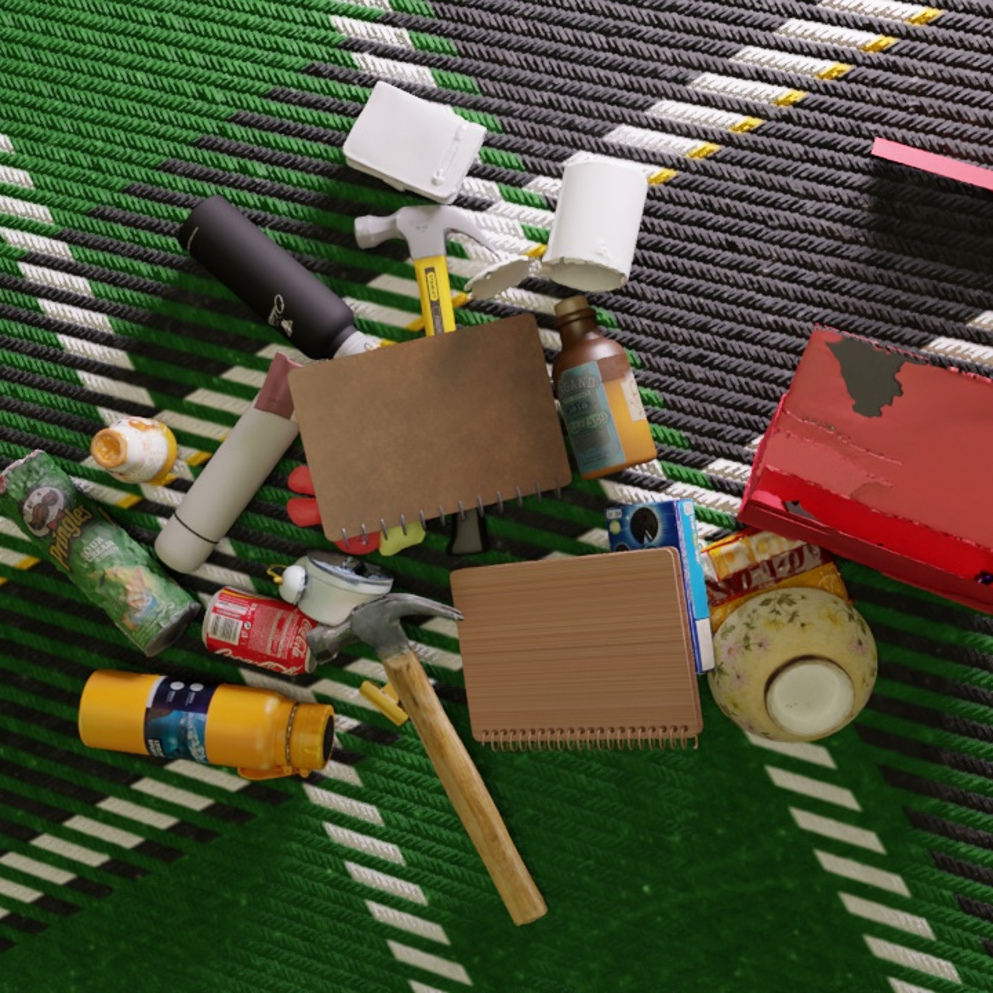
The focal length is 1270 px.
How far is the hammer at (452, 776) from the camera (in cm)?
112.9
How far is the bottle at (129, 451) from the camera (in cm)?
118.0
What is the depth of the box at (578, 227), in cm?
109.5
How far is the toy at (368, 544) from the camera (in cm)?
116.7
